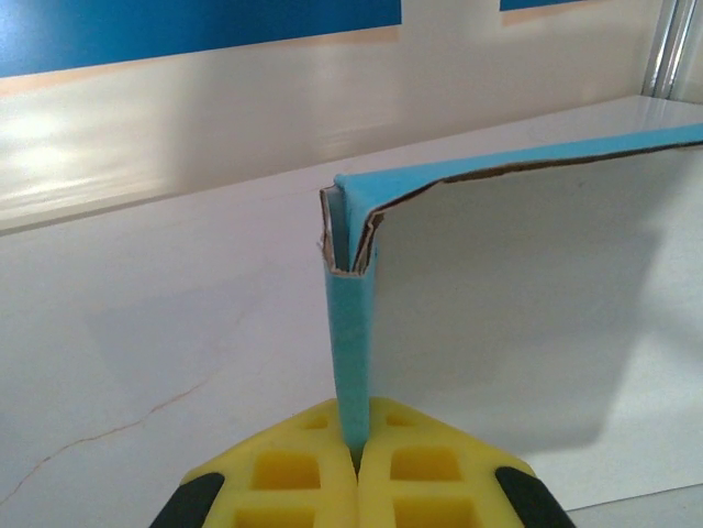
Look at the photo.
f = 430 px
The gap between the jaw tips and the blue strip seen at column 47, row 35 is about 44 cm.
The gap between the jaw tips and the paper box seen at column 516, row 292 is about 4 cm.
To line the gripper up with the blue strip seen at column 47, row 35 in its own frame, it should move 27 cm left and 9 cm up.
